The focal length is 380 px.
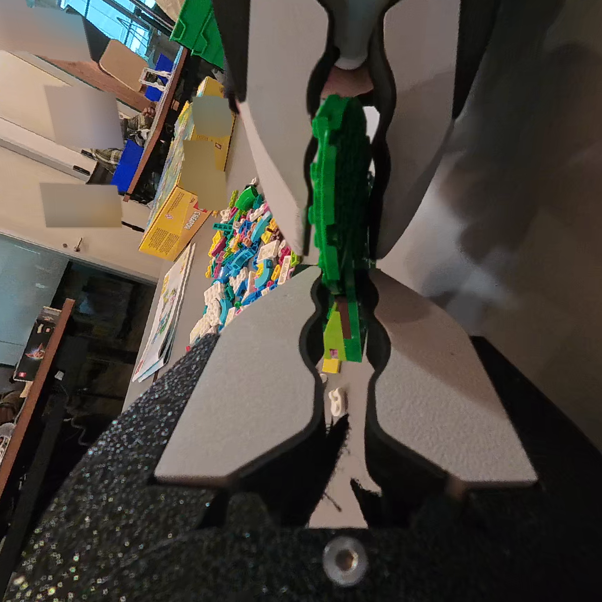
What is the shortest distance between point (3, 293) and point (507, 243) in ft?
14.344

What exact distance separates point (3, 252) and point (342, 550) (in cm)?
455.7

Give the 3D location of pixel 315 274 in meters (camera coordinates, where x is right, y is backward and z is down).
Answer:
(0.006, -0.119, -0.008)

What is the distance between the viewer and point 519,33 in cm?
17.1

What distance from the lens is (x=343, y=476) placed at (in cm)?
18.1

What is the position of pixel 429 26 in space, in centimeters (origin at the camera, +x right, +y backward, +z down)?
(4.4, -12.1, -9.1)

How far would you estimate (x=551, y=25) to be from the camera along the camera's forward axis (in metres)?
0.156

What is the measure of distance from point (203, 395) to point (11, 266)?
4458 millimetres

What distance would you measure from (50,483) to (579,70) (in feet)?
6.276

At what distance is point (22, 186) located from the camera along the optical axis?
3.988 meters

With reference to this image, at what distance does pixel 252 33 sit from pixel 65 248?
4502 mm

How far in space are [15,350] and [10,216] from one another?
127.3 centimetres

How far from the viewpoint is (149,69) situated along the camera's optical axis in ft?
8.582

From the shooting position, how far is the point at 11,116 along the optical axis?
4141 millimetres

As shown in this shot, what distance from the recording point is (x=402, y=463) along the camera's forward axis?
6.6 cm

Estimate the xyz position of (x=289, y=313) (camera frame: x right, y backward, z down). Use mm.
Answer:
(-2, -104, 4)

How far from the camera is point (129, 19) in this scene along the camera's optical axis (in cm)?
492.4

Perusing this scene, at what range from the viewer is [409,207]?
134 millimetres
